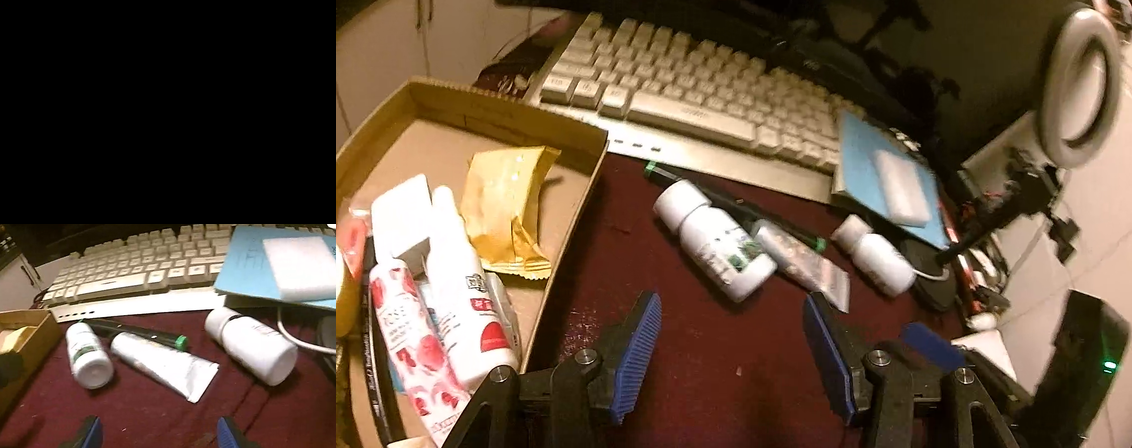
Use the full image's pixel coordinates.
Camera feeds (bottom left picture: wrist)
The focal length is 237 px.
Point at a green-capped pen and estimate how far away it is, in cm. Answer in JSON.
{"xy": [140, 331], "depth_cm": 22.4}
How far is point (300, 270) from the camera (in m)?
0.174
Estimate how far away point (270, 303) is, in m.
0.209
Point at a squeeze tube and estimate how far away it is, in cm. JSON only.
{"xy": [168, 368], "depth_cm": 18.8}
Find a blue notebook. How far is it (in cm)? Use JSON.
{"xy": [247, 264], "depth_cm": 21.4}
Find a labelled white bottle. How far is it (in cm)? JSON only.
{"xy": [88, 359], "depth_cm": 19.2}
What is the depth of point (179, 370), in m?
0.184
